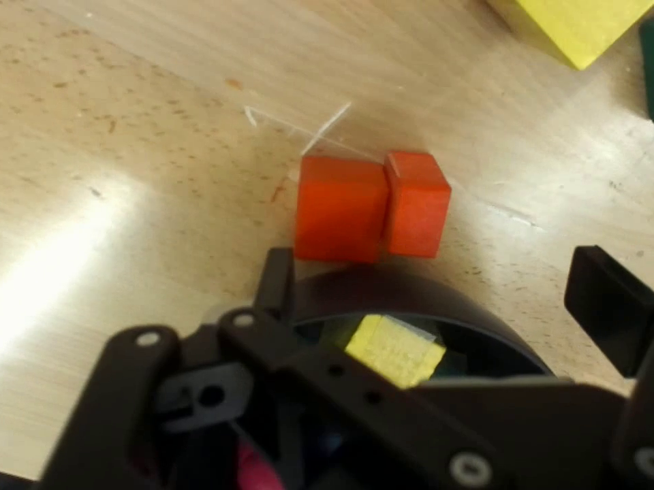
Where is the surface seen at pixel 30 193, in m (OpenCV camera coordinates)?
(-0.121, -0.021, 0.212)

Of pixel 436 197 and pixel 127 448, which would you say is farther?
pixel 436 197

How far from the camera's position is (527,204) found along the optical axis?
215 mm

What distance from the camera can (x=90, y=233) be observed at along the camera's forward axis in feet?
0.72

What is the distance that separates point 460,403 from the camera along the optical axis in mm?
86

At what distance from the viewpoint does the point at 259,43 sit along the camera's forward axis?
0.599 ft

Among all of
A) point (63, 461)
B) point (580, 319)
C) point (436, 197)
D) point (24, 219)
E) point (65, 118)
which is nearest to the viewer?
point (63, 461)

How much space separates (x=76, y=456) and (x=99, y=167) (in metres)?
0.15

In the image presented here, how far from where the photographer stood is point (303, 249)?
7.59 inches

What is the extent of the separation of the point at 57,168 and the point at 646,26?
0.23m

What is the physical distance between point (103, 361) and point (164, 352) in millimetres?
12

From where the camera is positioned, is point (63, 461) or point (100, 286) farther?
point (100, 286)

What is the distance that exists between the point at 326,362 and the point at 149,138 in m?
0.14

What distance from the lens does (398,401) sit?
0.258 ft

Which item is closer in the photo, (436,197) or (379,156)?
(436,197)

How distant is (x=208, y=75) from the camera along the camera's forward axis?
0.618ft

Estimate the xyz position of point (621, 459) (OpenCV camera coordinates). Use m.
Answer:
(0.040, 0.029, 0.066)

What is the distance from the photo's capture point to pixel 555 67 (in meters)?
0.19

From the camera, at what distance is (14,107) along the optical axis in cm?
19.4

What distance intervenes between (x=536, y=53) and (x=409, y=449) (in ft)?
0.55

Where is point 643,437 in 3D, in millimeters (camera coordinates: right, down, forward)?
(45, 27, 68)

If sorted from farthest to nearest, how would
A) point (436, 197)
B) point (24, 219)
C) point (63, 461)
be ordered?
point (24, 219) → point (436, 197) → point (63, 461)

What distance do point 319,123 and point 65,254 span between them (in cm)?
12.6
